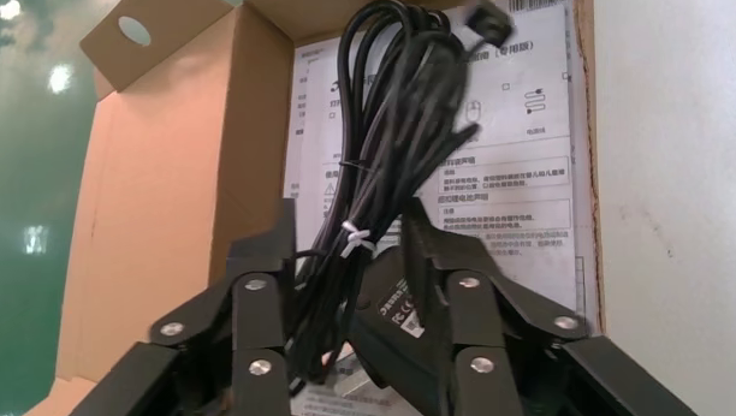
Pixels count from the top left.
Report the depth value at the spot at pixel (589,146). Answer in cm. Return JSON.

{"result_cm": 24.7}

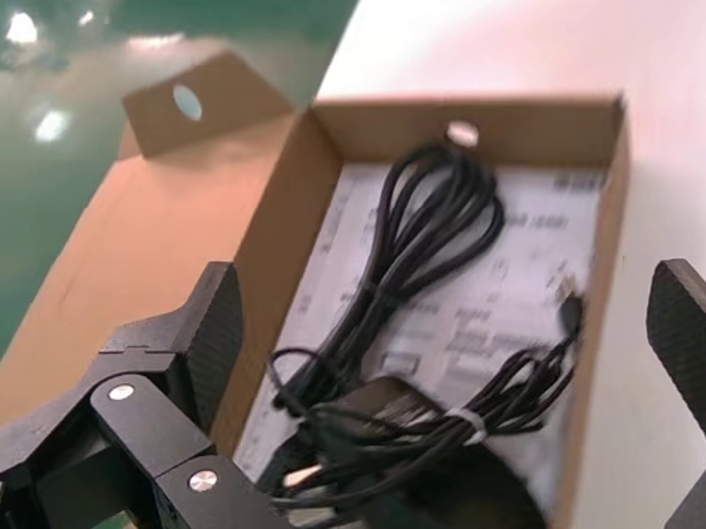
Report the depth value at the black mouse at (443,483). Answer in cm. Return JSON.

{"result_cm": 25.6}

